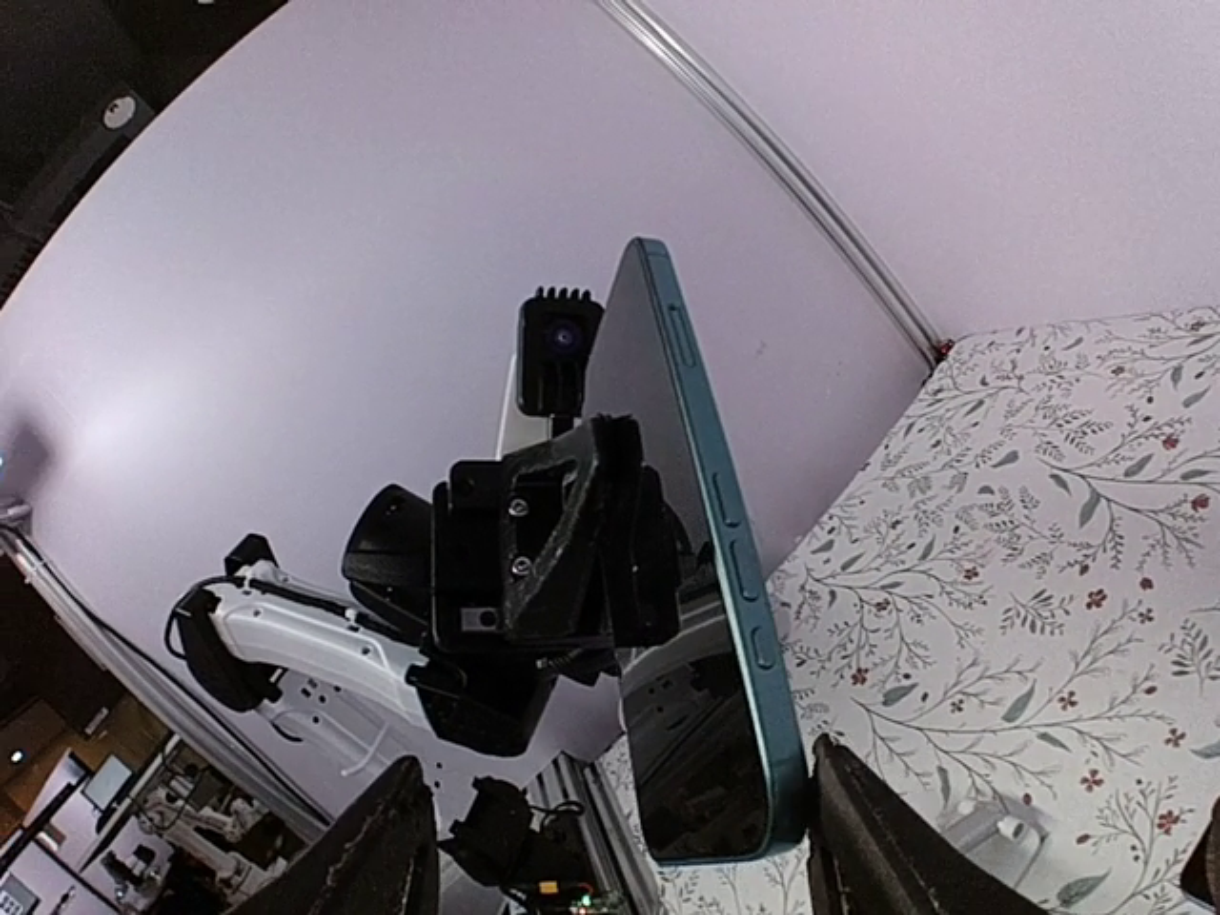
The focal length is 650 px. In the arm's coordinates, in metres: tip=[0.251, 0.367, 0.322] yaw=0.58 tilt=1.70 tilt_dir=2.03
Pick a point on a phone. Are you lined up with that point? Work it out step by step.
Phone: pixel (710, 715)
Going straight down, the gripper lands at: (710, 847)
Gap right in the image ≈ 0.013 m
Gap up in the image ≈ 0.015 m
Image right, in the arm's axes = (cos(yaw), sin(yaw)) = (cos(0.58), sin(0.58)) = (0.836, 0.548)
Image up, in the arm's axes = (-sin(yaw), cos(yaw)) = (-0.548, 0.836)
Move = gap right × image right + gap up × image up = 0.013 × (0.836, 0.548) + 0.015 × (-0.548, 0.836) = (0.003, 0.020) m
New position = tip + move = (0.251, 0.367) + (0.003, 0.020) = (0.254, 0.387) m
Distance to move = √(0.003² + 0.020²) = 0.02022 m
Lined up (within 0.02 m)? 0.02022 ≥ 0.02, so no
